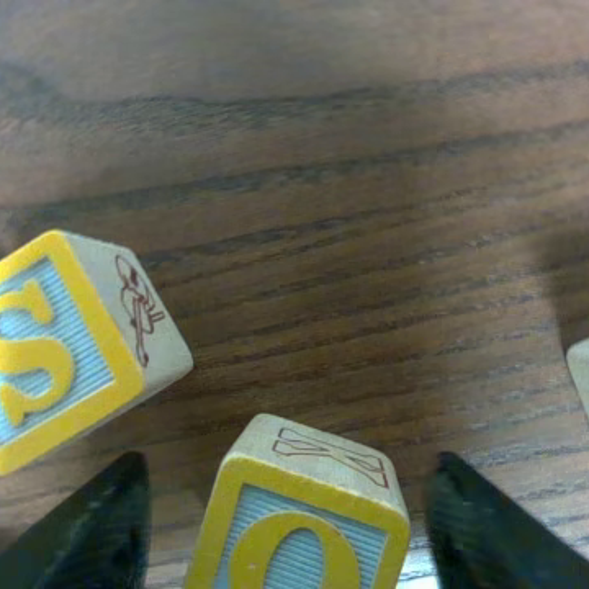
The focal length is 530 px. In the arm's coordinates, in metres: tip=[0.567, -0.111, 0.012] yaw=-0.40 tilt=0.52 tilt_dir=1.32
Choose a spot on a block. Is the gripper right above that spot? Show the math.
Block: at (306, 529)
Spot straight below the gripper: (278, 482)
Gap right in the image ≈ 0.006 m
Gap up in the image ≈ -0.002 m
Image right, in the arm's axes = (cos(yaw), sin(yaw)) = (cos(-0.40), sin(-0.40)) = (0.921, -0.389)
Image up, in the arm's axes = (-sin(yaw), cos(yaw)) = (0.389, 0.921)
Move = gap right × image right + gap up × image up = 0.006 × (0.921, -0.389) + (-0.002) × (0.389, 0.921) = (0.005, -0.004) m
Target = tip + move = (0.567, -0.111) + (0.005, -0.004) = (0.572, -0.115) m
Distance to move = √(0.005² + (-0.004)²) = 0.006 m
Lined up (within 0.02 m)? 0.006 < 0.02, so yes
